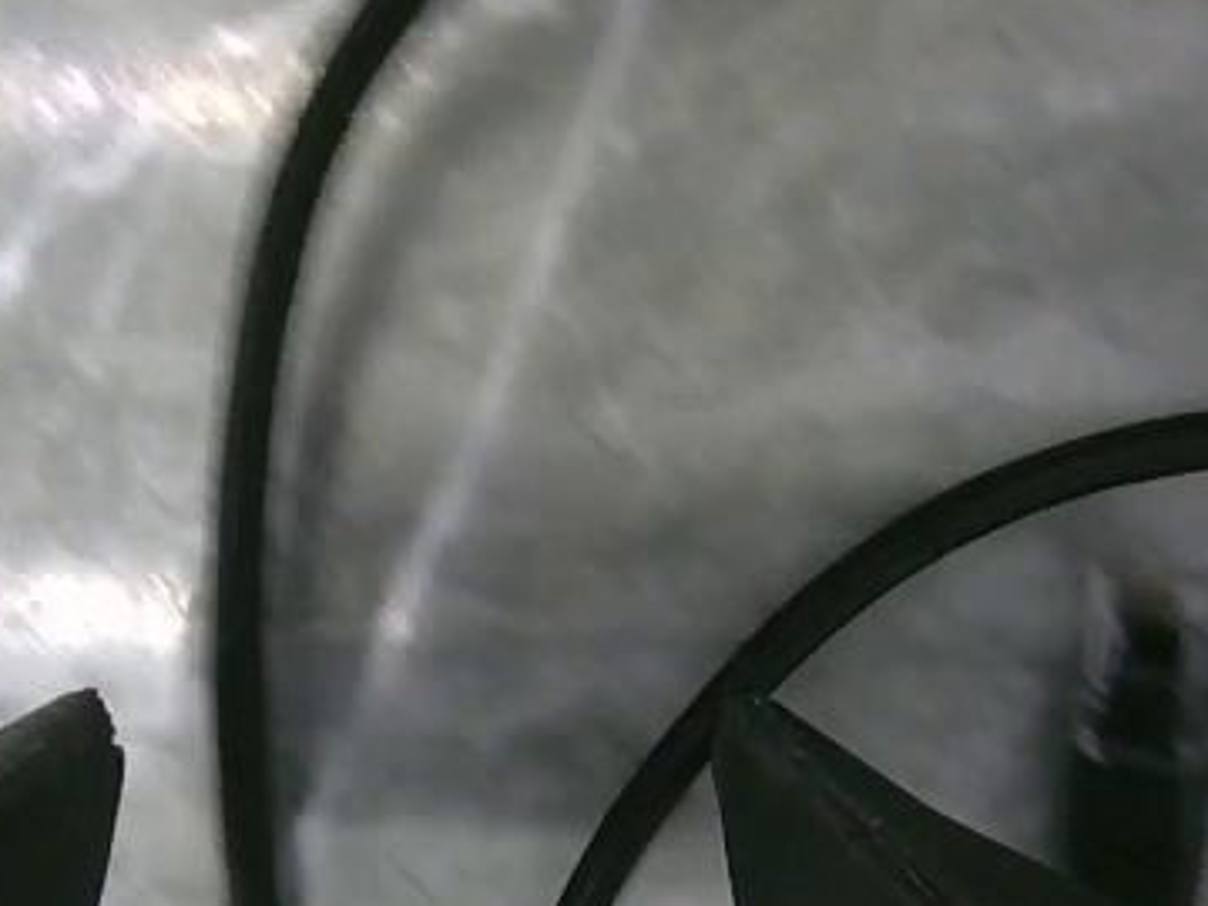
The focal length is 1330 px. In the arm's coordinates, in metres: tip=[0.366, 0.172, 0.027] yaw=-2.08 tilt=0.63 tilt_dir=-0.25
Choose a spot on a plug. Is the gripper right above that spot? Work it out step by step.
Plug: pixel (1139, 726)
Spot straight below the gripper: (434, 691)
Gap right in the picture ≈ 0.079 m
Gap up in the picture ≈ 0.003 m
Picture right, in the arm's axes = (cos(yaw), sin(yaw)) = (cos(-2.08), sin(-2.08)) = (-0.487, -0.873)
Picture up, in the arm's axes = (-sin(yaw), cos(yaw)) = (0.873, -0.487)
Move = gap right × picture right + gap up × picture up = 0.079 × (-0.487, -0.873) + 0.003 × (0.873, -0.487) = (-0.036, -0.070) m
New position = tip + move = (0.366, 0.172) + (-0.036, -0.070) = (0.330, 0.102) m
Distance to move = √((-0.036)² + (-0.070)²) = 0.079 m
Lined up (within 0.02 m)? 0.079 ≥ 0.02, so no
